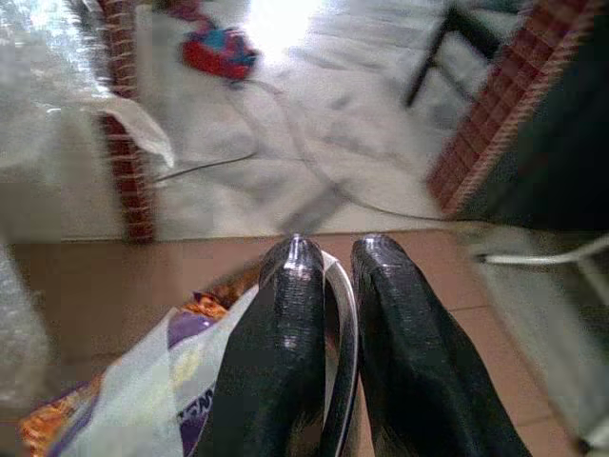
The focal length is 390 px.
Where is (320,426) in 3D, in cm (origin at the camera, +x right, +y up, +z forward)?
(0.3, -3.4, 6.5)

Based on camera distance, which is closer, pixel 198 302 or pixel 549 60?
pixel 198 302

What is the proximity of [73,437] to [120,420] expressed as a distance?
0.025 meters

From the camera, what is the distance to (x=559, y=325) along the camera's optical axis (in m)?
1.027

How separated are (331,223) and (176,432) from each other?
0.952 m

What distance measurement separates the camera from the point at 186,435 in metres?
0.126

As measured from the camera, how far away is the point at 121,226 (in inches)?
34.63

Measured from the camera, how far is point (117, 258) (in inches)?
35.07

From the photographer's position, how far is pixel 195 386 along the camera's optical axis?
0.136 metres

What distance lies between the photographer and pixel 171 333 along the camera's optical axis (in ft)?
0.533

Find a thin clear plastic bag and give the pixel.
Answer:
(182,382)

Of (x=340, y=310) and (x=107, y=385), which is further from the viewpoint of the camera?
(x=107, y=385)

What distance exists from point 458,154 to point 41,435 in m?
1.139

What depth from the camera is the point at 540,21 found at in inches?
34.24

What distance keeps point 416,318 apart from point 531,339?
111.2cm

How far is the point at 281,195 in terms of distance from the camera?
1093 millimetres

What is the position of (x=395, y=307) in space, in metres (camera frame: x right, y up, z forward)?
(0.016, -0.014, 0.066)

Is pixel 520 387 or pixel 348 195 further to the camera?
pixel 348 195
